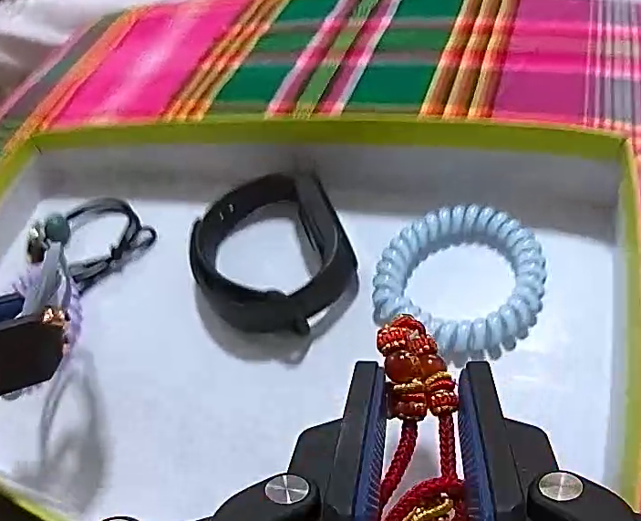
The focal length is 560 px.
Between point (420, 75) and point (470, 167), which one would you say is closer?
point (470, 167)

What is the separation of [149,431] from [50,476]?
0.147 ft

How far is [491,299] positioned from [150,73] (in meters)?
0.254

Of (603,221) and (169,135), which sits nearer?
(603,221)

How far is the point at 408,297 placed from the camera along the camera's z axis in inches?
6.92

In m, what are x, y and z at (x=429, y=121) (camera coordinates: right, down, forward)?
(0.036, -0.046, 0.180)

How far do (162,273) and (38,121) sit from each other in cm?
19.8

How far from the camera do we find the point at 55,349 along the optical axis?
0.469 ft

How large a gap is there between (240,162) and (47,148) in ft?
0.390

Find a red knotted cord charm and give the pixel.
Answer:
[417, 358]

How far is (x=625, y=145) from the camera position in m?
0.149

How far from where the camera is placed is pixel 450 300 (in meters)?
0.172

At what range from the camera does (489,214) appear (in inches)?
7.01

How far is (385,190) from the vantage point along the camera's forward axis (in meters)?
0.200

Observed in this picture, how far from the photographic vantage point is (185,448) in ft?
0.547

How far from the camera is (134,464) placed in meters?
0.167

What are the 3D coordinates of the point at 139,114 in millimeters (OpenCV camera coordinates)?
(-103, -79, 296)

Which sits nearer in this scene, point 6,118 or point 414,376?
point 414,376
